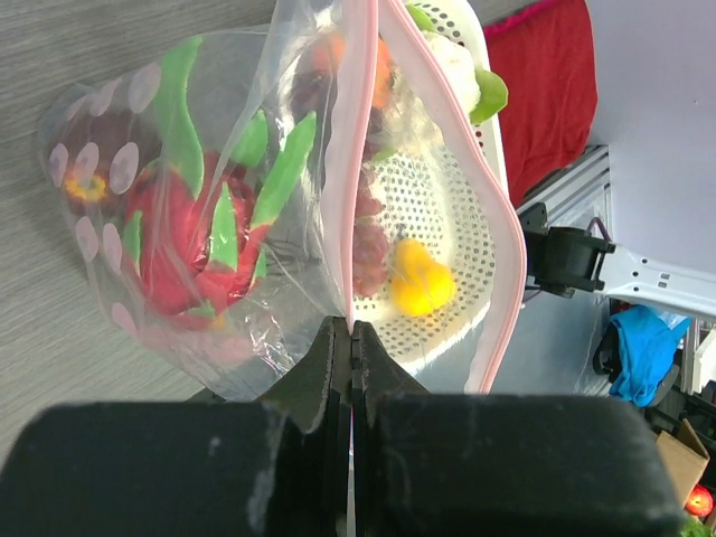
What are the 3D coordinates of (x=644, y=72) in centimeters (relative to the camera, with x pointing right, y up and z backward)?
(43.7, 30.4, -66.4)

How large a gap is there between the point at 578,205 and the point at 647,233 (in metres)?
0.164

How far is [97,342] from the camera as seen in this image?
0.366 meters

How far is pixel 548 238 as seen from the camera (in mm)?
564

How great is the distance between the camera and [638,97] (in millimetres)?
693

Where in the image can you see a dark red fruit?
(86, 169)

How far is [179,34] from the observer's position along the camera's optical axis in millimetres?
351

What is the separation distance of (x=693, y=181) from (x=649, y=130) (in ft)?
0.359

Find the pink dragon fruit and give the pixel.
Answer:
(179,241)

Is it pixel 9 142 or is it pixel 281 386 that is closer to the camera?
pixel 281 386

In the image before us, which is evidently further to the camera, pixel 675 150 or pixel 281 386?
pixel 675 150

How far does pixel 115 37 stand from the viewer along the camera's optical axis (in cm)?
32.7

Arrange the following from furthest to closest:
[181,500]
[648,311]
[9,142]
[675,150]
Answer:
[648,311], [675,150], [9,142], [181,500]

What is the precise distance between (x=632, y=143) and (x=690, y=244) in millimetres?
207

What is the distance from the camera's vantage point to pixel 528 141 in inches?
23.56

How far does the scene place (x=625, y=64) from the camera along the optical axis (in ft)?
2.218

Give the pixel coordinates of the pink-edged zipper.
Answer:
[360,135]

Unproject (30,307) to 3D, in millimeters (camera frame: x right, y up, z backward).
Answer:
(-252, -28, -333)

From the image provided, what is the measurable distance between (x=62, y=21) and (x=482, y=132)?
0.385 metres

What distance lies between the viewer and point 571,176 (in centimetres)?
73.1
